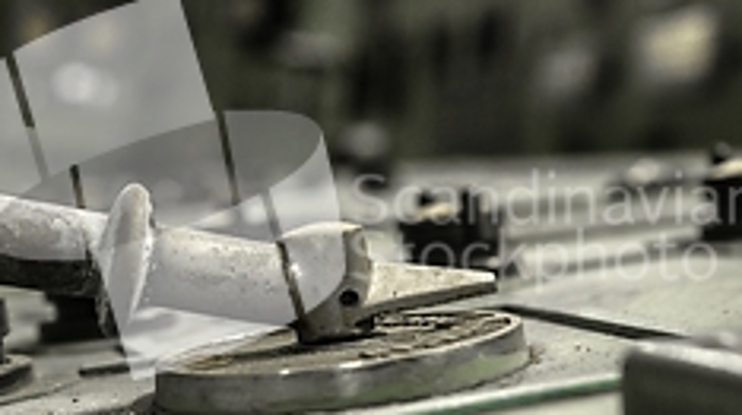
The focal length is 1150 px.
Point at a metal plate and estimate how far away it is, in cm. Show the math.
Position in the image: (350, 369)
Endpoints: (156, 397), (524, 340)
Span in pixels = sqrt((524 - 156)^2 + (397 - 340)^2) = 372 px
Physical span ≈ 9.5 cm
Depth = focal length * physical span / span in pixels = 1150 * 9.5 / 372 = 29.4 cm
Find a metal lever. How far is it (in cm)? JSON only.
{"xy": [87, 251], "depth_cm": 31.0}
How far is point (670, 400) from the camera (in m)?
0.242
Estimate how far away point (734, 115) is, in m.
1.008
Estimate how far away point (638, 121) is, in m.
1.120
